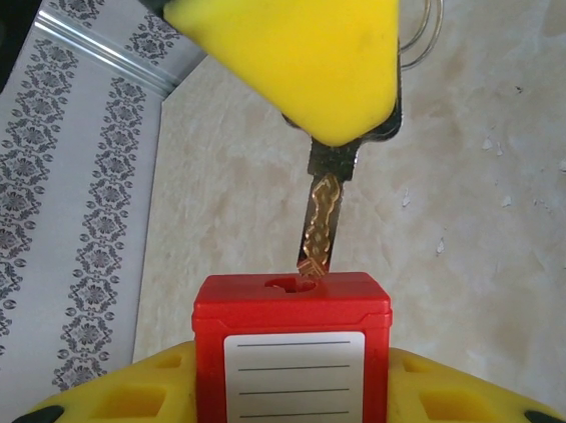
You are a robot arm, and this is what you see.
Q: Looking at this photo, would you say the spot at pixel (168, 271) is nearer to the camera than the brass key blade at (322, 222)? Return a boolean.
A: false
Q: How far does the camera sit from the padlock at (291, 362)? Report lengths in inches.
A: ~2.9 inches
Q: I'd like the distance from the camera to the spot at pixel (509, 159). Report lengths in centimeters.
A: ~27.0 centimeters
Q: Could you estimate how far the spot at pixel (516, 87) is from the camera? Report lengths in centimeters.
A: ~28.2 centimeters
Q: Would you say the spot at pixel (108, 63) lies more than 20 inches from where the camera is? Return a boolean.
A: true
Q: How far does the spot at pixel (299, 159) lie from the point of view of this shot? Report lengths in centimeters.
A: ~44.3 centimeters
